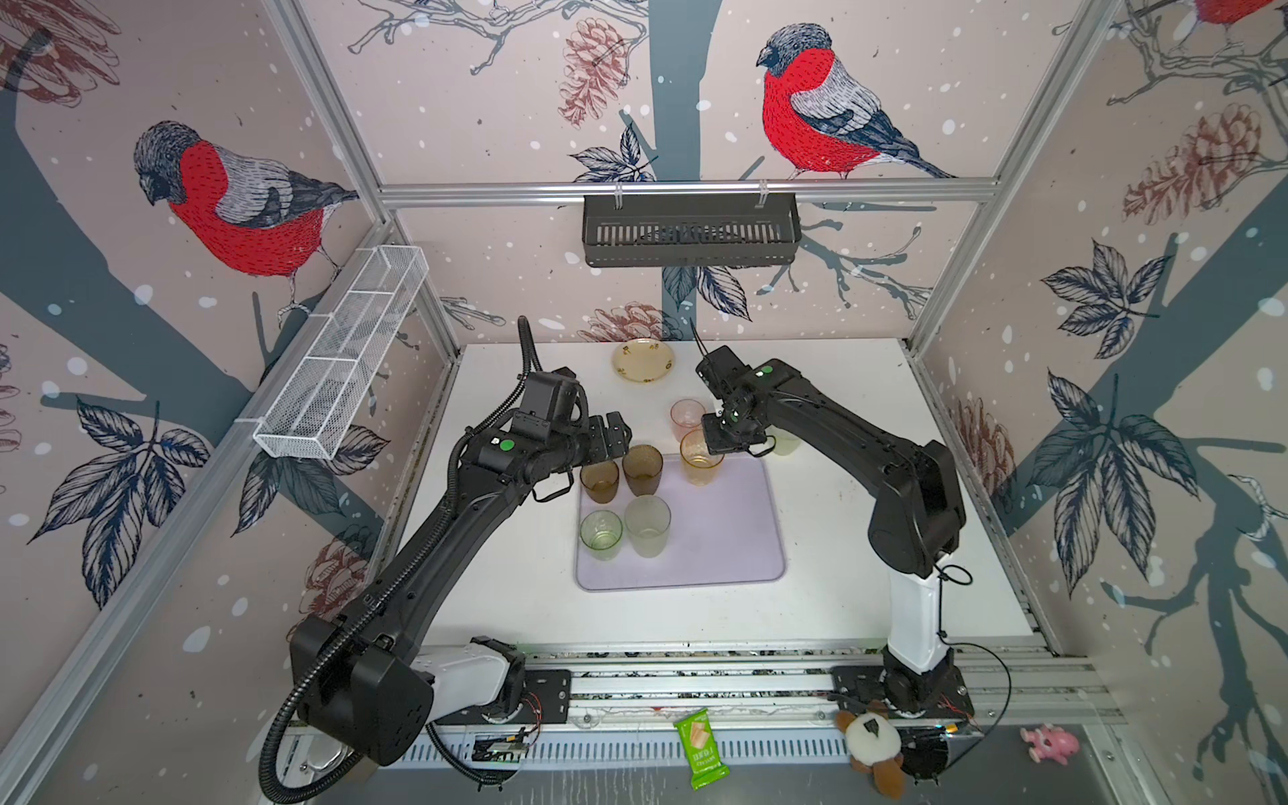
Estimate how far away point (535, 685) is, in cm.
74.7
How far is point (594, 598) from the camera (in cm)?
84.7
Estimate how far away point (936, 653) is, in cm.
61.7
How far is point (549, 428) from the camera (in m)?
0.58
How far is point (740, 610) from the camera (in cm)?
83.9
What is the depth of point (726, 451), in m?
0.82
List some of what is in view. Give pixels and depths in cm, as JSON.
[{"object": "tall pale green cup", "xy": [648, 526], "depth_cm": 90.7}, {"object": "small green ribbed cup", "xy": [601, 531], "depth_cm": 90.5}, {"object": "plush toy dog", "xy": [873, 738], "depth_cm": 68.1}, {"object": "green snack packet", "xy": [697, 736], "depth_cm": 70.0}]
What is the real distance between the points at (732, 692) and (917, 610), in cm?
33.6
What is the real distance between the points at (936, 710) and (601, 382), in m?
0.86
